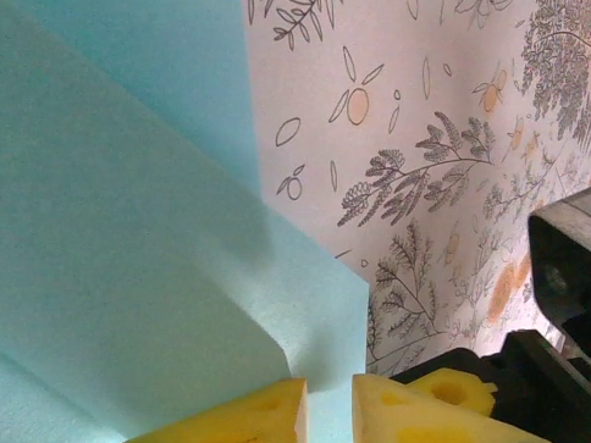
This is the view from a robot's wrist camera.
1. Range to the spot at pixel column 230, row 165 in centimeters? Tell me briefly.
Around 9.5 centimetres.
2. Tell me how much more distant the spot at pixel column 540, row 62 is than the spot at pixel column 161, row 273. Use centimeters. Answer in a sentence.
My estimate is 13.2 centimetres.
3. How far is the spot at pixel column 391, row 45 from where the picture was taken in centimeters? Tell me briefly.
Approximately 12.4 centimetres.
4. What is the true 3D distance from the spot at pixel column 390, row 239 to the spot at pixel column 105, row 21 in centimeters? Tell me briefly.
Approximately 10.5 centimetres.
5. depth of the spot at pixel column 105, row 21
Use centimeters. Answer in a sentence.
Its depth is about 7.6 centimetres.
